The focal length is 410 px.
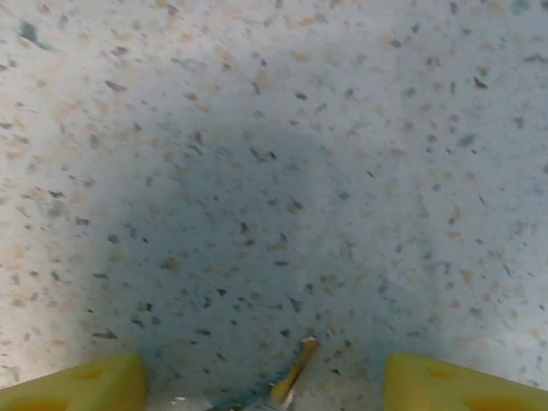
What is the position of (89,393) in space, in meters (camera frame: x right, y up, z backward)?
(-0.033, -0.033, -0.070)

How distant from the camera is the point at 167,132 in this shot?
90 millimetres

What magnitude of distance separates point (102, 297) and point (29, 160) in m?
0.03

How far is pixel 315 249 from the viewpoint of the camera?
0.09m

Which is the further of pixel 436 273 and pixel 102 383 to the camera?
pixel 436 273

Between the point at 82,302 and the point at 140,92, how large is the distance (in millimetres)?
49

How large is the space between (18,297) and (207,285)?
0.04 meters

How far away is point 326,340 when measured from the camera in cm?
9.6

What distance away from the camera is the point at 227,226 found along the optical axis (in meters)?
0.09

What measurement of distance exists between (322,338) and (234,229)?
33 mm

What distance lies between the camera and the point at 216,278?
0.306 ft

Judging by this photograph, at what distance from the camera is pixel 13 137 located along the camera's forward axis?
0.287 feet

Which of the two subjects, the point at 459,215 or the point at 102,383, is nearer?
the point at 102,383

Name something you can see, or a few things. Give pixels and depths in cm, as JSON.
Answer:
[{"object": "key", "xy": [282, 390], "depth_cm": 9.6}, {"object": "worktop", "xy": [236, 123], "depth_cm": 9.1}]

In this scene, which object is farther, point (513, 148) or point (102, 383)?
point (513, 148)

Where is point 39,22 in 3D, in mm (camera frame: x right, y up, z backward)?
(-50, 39, -86)

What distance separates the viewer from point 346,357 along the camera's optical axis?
0.317ft

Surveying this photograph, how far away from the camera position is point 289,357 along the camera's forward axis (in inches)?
3.77
